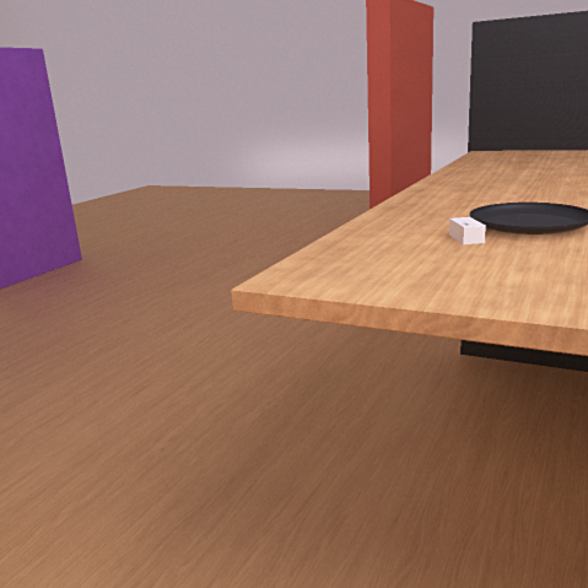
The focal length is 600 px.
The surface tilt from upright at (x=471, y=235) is 0 deg.
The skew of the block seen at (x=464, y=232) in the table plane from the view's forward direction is 4 deg.
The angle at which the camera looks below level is 19 deg.
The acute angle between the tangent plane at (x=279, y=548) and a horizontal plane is 0 deg.
